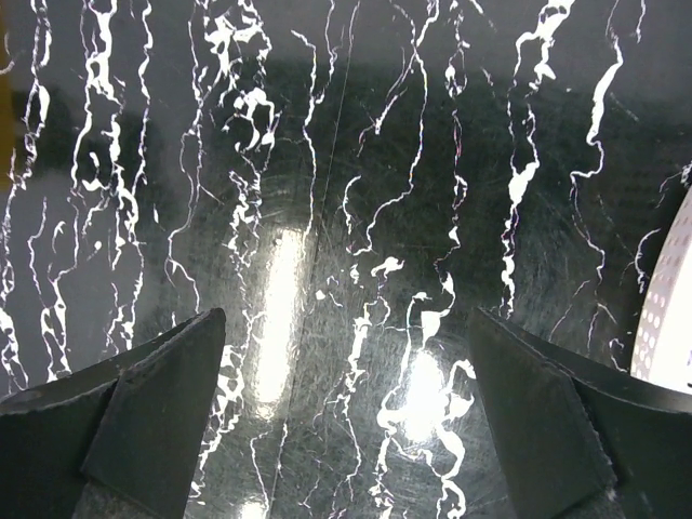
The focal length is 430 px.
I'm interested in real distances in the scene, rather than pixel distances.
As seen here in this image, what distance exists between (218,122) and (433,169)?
0.159 metres

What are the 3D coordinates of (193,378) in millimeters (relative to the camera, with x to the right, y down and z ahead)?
(-45, 33, 120)

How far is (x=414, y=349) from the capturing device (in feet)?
0.973

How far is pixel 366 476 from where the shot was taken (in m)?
0.314

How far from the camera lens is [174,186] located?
32.1cm

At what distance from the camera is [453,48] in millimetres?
271

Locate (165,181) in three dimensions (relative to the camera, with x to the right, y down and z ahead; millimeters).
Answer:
(-141, -63, 322)

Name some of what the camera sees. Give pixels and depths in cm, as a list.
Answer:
- bare black marbled table [356, 216]: 29.5 cm

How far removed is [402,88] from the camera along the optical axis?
0.280m

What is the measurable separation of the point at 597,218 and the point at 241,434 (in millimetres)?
298

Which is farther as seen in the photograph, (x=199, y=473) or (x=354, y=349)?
(x=199, y=473)

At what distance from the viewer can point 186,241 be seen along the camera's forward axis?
32.3 cm

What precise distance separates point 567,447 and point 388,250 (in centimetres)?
21.6

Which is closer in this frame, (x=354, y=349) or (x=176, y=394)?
(x=176, y=394)

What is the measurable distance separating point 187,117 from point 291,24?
10.1 centimetres

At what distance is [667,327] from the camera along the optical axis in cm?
18.9

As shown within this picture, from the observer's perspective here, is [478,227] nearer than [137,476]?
No

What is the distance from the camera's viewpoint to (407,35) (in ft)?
0.906
